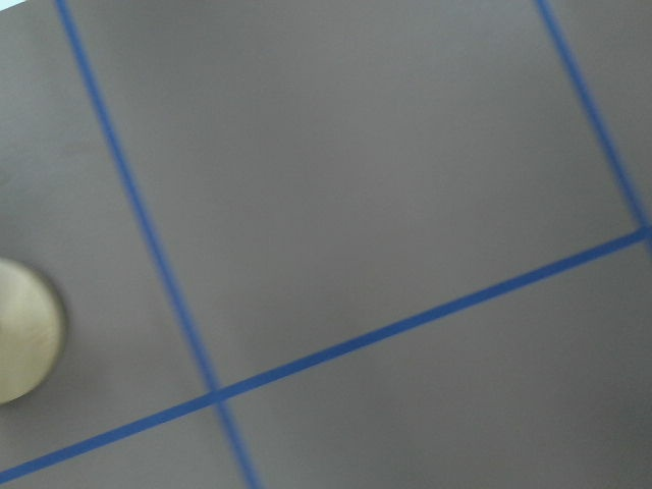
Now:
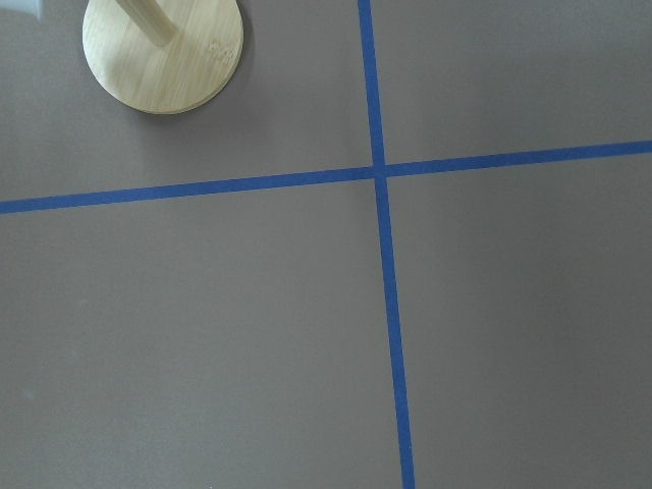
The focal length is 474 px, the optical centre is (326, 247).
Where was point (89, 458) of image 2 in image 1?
out of view
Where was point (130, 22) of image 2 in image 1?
out of view
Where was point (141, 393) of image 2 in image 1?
out of view
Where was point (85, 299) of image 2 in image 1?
out of view
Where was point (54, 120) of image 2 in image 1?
out of view
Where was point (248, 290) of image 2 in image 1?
out of view
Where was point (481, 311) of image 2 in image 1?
out of view
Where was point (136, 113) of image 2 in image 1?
out of view
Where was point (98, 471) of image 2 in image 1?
out of view
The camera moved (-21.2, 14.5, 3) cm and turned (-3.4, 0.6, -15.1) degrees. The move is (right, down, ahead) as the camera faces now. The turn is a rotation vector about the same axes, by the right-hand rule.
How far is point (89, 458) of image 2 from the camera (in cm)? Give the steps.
In image 1: out of view, so can't triangulate
Depth ≈ 39.0 cm
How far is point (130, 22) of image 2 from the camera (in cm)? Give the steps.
In image 1: out of view, so can't triangulate
Depth ≈ 37.5 cm
